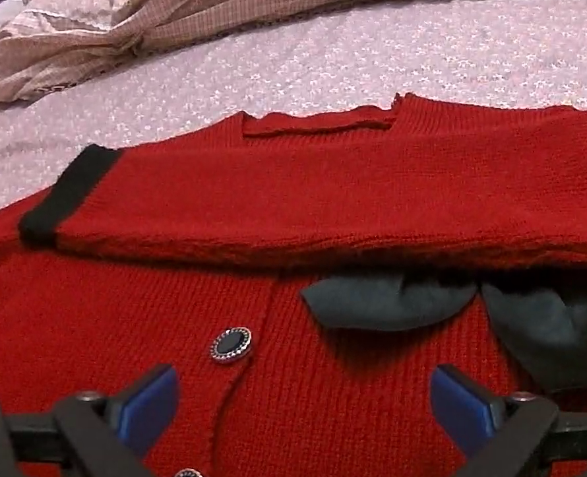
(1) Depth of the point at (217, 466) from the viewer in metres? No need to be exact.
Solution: 0.18 m
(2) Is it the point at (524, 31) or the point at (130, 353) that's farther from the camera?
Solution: the point at (524, 31)
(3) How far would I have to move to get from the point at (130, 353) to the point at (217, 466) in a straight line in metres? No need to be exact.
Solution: 0.08 m
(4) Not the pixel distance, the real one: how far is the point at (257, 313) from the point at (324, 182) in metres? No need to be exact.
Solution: 0.10 m
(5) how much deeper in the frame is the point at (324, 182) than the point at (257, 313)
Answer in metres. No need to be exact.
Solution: 0.07 m
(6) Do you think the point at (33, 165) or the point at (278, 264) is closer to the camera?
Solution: the point at (278, 264)
